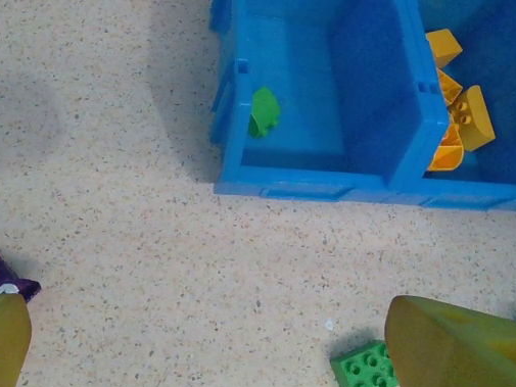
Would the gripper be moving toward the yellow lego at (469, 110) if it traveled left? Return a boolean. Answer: false
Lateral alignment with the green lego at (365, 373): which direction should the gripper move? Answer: right
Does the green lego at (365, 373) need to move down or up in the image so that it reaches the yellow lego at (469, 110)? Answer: up
